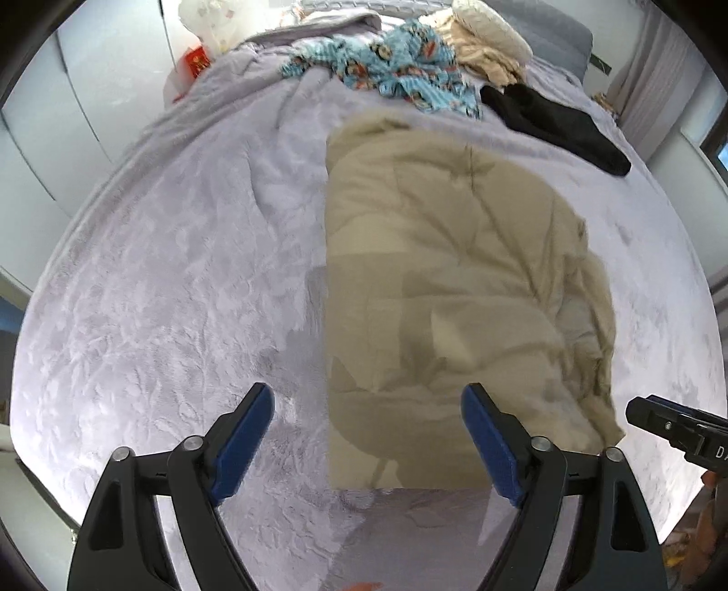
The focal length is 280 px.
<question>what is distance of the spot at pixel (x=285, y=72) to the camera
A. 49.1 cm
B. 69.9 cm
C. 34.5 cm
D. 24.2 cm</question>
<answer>A</answer>
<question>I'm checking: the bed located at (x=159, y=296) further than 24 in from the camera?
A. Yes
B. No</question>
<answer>B</answer>
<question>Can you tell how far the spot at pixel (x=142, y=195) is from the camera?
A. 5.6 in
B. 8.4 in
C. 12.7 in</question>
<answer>C</answer>
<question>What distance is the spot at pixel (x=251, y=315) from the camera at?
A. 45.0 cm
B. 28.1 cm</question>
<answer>B</answer>
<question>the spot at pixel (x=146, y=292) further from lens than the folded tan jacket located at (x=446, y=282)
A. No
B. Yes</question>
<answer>B</answer>
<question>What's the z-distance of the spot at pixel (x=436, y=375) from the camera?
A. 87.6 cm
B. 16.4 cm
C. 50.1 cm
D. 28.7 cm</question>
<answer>B</answer>
